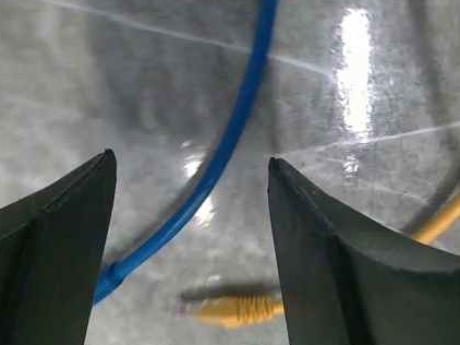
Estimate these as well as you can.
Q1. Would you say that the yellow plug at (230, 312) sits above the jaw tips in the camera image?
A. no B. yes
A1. A.

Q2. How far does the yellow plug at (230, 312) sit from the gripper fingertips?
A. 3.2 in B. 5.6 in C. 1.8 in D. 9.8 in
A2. A.

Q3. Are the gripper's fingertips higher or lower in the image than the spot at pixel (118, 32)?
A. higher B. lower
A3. B.

